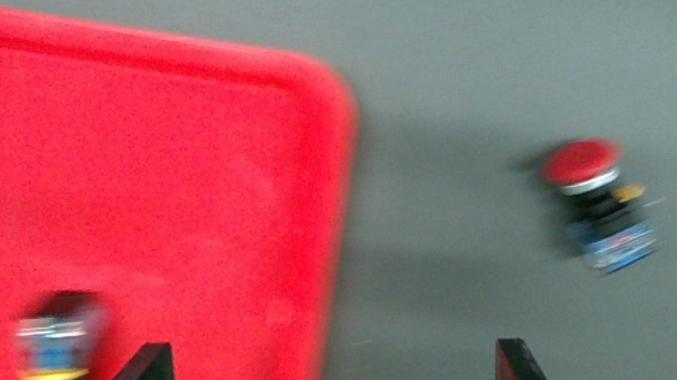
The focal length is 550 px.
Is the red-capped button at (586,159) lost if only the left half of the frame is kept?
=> yes
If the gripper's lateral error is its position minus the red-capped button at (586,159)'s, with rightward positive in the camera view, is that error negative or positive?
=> negative
